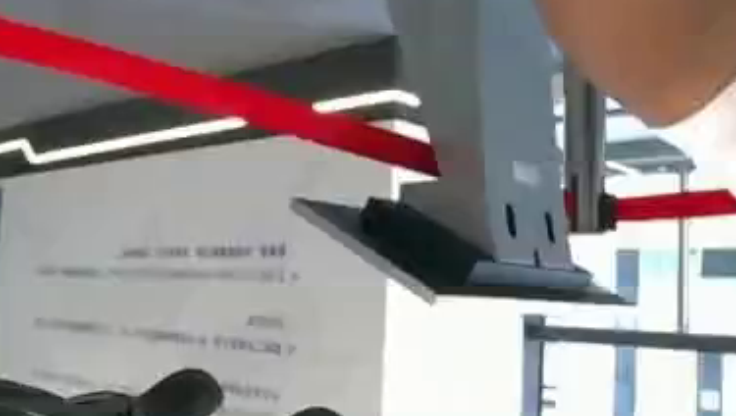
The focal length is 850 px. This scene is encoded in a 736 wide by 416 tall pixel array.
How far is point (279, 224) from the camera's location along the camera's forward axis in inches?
124.58

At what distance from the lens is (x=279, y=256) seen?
3.139 m

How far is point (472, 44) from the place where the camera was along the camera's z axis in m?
1.162

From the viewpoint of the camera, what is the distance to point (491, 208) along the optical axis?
1.117 metres
